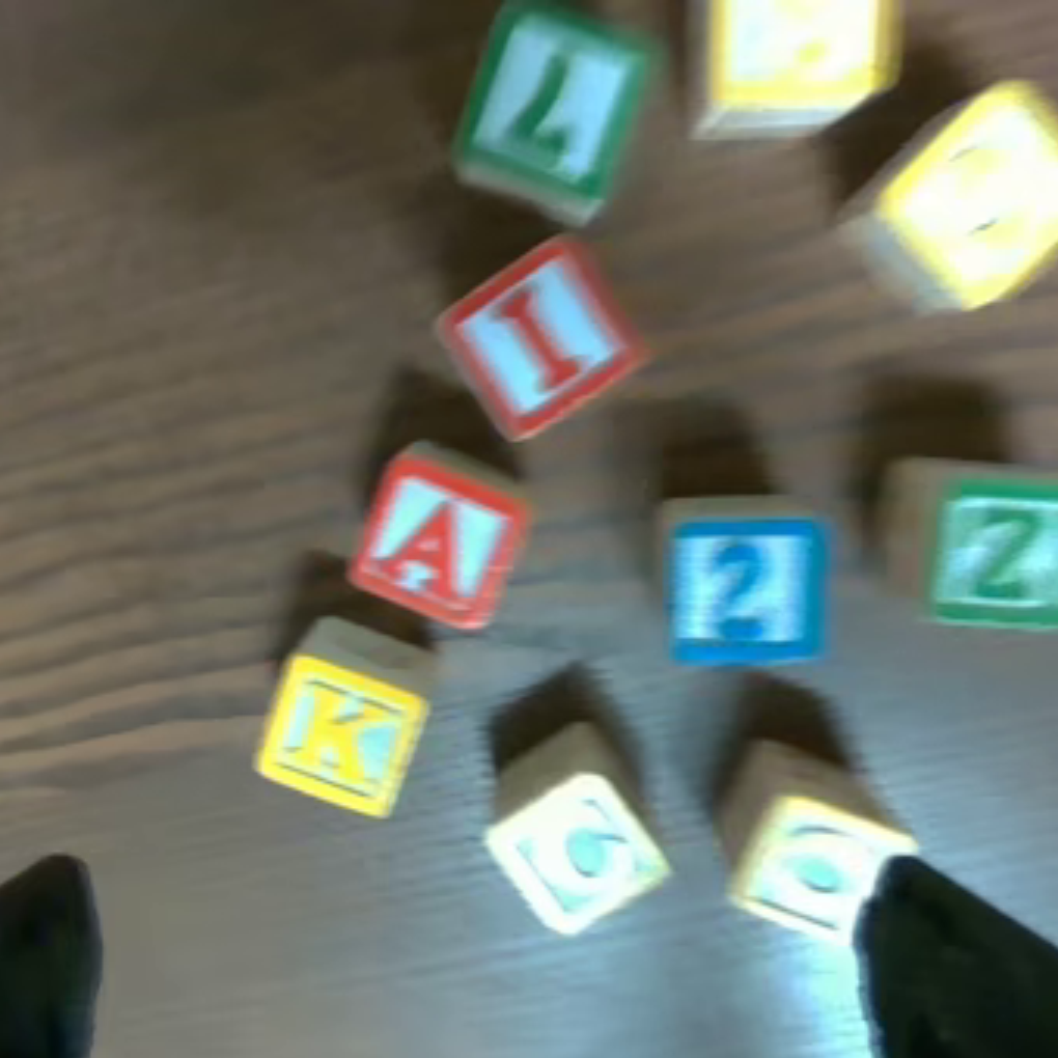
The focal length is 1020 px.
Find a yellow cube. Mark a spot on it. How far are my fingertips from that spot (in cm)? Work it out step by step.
Where the fingertips would meet: at (461, 919), depth ≈ 9.5 cm
Yellow cube: at (350, 714), depth ≈ 21.6 cm
Ahead = object depth - fingertip depth = 21.6 - 9.5 = 12.1 cm
Right of the fingertips ≈ -2.5 cm
Down from the fingertips ≈ -0.1 cm
Distance = √(ahead² + right² + down²) = √(12.1² + (-2.5)² + (-0.1)²) = 12.4 cm
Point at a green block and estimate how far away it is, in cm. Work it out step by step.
Position in the image: (564, 73)
Edge pixels: (473, 84), (627, 135)
Span in the image = √((627 - 473)² + (135 - 84)²) = 162 px
Real span ≈ 3.0 cm
Distance = focal length × real span / span in the image = 1020 × 3.0 / 162 = 18.9 cm
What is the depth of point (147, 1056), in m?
0.274
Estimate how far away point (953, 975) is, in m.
0.078
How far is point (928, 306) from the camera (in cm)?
21.7
